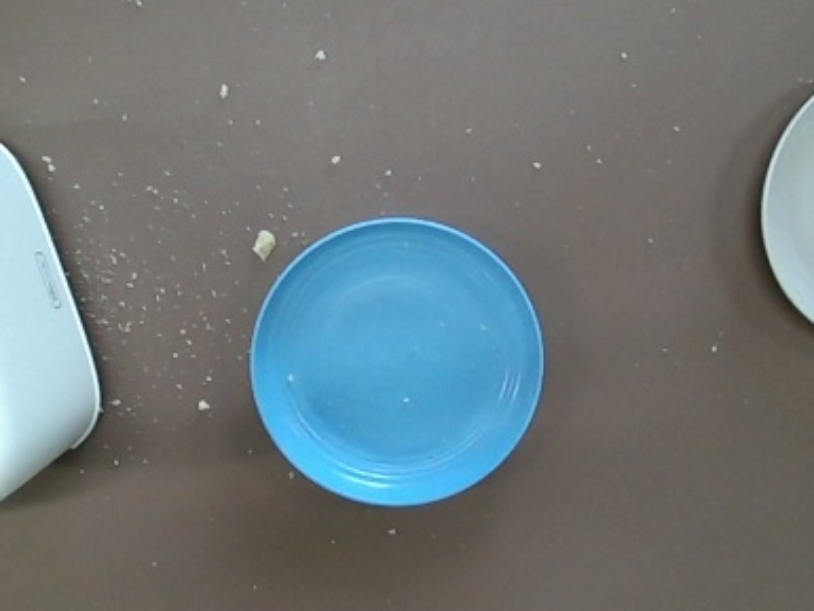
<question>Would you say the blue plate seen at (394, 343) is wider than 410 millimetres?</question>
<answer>No</answer>
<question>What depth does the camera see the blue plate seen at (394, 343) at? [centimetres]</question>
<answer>57.0 centimetres</answer>
